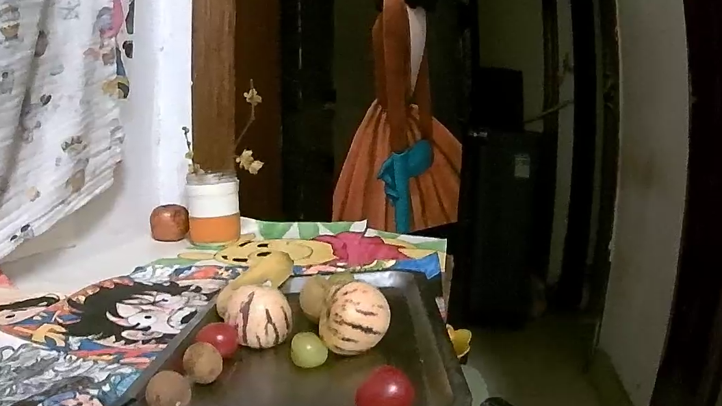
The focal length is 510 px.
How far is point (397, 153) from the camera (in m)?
1.280
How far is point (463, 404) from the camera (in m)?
0.263
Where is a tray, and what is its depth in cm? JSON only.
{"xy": [261, 395], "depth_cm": 32.2}
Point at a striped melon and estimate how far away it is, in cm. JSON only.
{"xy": [356, 321], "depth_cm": 34.9}
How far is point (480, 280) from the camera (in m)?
2.072
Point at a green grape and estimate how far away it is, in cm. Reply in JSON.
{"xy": [306, 349], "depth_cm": 35.3}
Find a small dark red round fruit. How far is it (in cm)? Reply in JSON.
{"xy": [386, 395], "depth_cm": 27.0}
